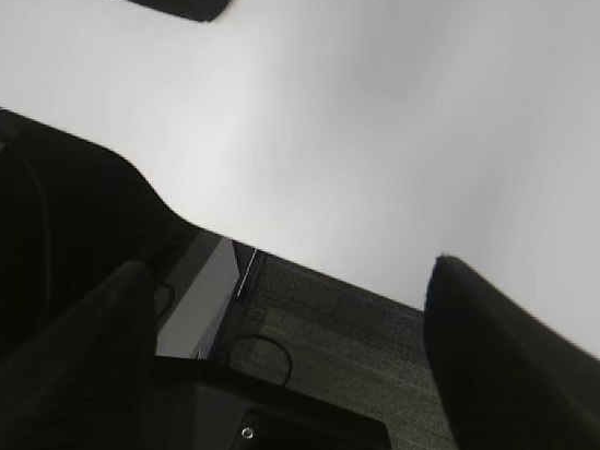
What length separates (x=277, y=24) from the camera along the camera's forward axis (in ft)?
0.942

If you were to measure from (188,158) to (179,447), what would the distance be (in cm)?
16.9

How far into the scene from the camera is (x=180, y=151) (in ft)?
1.013

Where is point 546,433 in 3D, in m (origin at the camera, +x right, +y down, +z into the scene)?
(0.032, 0.027, 0.073)

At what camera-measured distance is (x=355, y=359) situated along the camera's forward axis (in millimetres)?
1125

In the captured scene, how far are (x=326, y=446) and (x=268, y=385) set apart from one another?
4.7 cm

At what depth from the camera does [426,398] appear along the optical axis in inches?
45.30

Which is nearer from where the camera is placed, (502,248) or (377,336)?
(502,248)

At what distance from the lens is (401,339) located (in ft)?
3.629

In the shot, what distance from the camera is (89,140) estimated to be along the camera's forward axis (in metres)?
0.308

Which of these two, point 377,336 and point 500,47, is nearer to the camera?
point 500,47

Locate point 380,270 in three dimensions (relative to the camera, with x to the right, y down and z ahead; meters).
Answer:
(0.049, 0.027, 0.327)

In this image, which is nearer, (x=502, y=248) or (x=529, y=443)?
(x=529, y=443)

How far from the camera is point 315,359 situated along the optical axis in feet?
3.699

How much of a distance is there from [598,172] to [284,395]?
0.221 metres

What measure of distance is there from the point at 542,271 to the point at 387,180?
4.29 inches

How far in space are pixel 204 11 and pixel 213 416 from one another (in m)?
0.224

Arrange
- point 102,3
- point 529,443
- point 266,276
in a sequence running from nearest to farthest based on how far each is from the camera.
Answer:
point 529,443 → point 102,3 → point 266,276

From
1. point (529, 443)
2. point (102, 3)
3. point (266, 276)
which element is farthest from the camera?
point (266, 276)

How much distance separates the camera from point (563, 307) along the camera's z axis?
0.332 metres

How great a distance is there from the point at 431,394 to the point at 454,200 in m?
0.929

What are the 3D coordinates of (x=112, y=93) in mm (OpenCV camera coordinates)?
(-106, -74, 300)

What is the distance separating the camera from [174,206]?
0.318 meters
